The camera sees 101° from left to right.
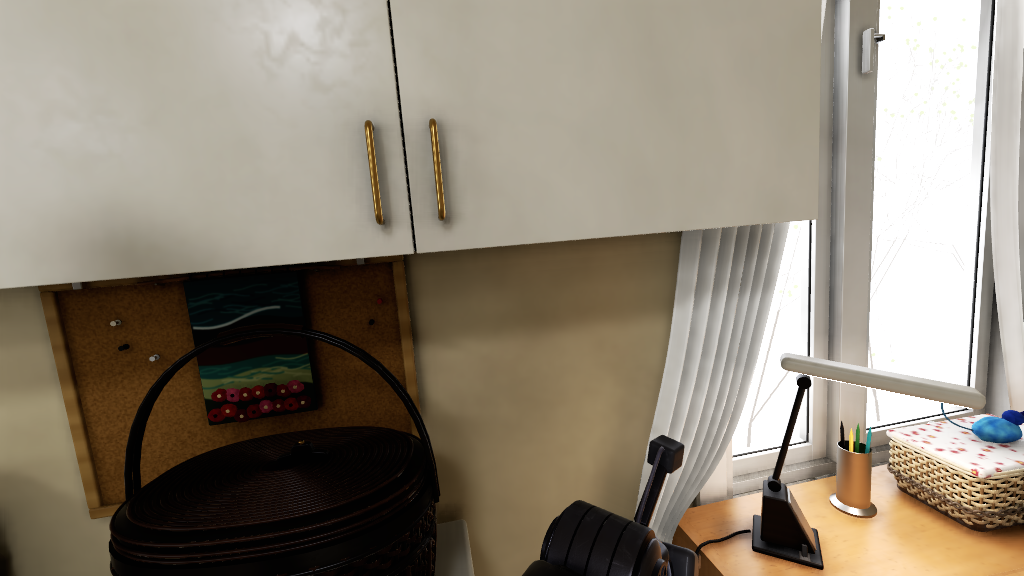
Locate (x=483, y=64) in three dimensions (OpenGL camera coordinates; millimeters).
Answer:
(-35, 274, -520)

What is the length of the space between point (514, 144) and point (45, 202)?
0.511 m

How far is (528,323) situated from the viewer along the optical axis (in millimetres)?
914

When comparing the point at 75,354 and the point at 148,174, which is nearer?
the point at 148,174

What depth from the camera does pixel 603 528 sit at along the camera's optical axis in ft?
0.905

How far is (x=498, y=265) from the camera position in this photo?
887 mm

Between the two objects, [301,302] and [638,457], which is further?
[638,457]

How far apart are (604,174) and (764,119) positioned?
256 millimetres

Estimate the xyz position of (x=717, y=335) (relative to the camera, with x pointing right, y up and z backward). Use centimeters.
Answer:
(44.4, -10.3, -91.8)

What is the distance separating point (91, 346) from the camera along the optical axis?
74.6 centimetres

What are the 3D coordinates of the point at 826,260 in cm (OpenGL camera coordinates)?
(84.1, 7.4, -113.5)

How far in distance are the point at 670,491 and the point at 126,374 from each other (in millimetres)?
1100

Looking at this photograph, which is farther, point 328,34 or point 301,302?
point 301,302

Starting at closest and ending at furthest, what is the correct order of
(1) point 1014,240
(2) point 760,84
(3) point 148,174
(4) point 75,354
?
(3) point 148,174 < (2) point 760,84 < (4) point 75,354 < (1) point 1014,240

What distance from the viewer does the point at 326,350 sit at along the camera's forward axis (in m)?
0.826

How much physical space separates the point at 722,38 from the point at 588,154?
0.249 m

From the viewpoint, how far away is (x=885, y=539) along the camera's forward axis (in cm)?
87.5

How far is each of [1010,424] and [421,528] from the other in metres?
1.250

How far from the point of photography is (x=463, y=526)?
2.821 ft

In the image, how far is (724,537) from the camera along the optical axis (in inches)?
35.62

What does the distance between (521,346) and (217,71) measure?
2.211 ft

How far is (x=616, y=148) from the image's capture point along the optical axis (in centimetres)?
56.6

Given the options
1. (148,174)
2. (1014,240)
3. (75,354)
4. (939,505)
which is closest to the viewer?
(148,174)
